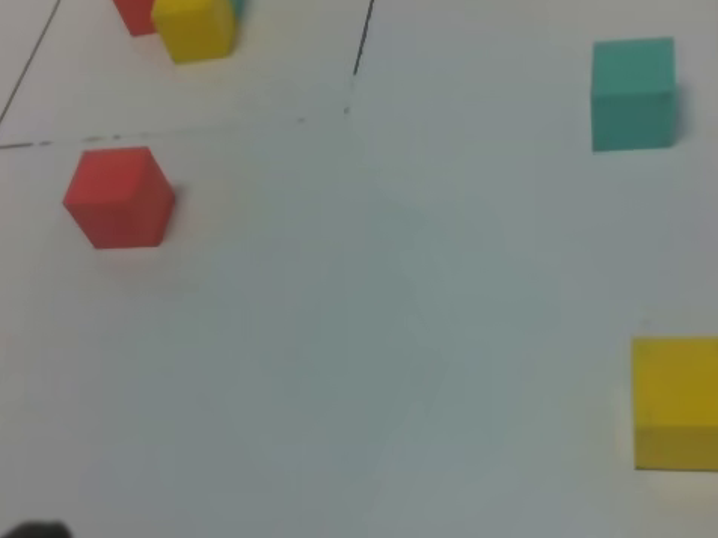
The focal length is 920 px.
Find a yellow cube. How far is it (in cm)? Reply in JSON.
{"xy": [688, 380], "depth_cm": 34.1}
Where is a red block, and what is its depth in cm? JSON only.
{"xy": [118, 199], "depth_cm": 45.1}
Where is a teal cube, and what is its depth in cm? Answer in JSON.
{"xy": [634, 71], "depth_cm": 44.1}
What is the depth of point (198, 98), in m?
0.55
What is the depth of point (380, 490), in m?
0.37
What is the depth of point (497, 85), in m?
0.51
